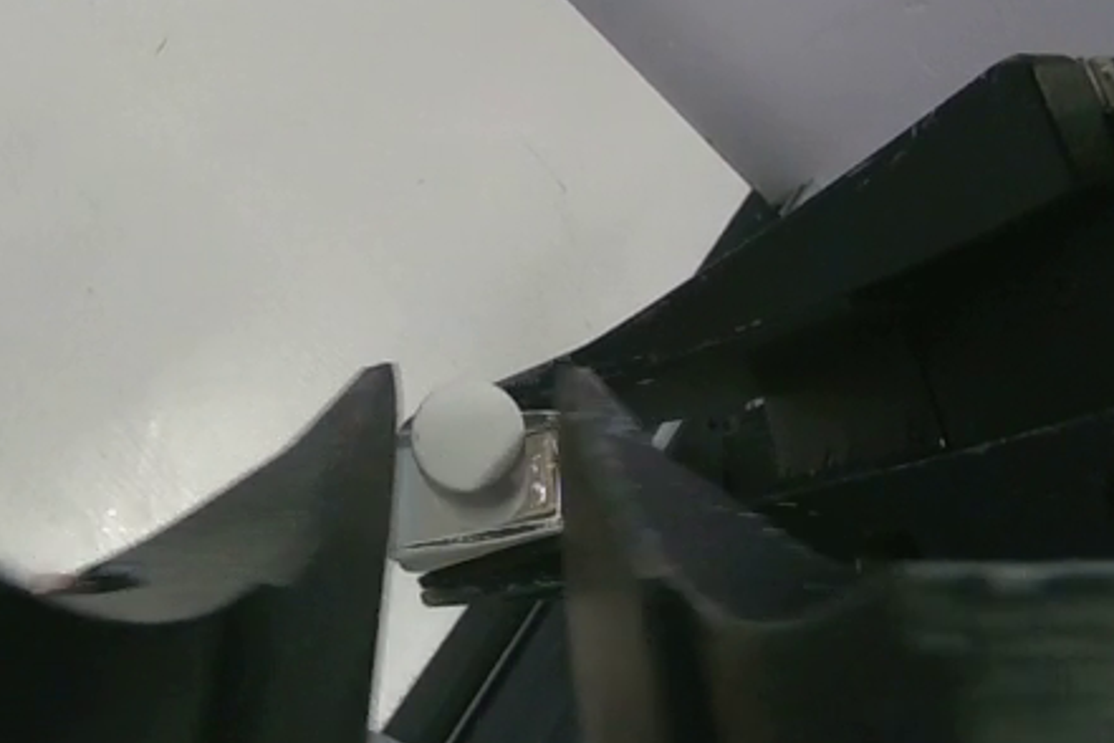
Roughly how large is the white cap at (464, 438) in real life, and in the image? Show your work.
True size ~ 1.8 cm
Endpoints: (413, 438), (524, 438)
Size in pixels = 524 - 413 = 111 px
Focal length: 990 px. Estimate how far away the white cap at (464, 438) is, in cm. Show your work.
Distance from the camera = focal length * true size / size in pixels = 990 * 1.8 / 111 = 16.1 cm
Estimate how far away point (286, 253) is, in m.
0.566
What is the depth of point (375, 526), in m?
0.115
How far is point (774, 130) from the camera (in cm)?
78.5
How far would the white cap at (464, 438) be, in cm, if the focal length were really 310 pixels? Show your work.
Distance from the camera = focal length * true size / size in pixels = 310 * 1.8 / 111 = 5.0 cm
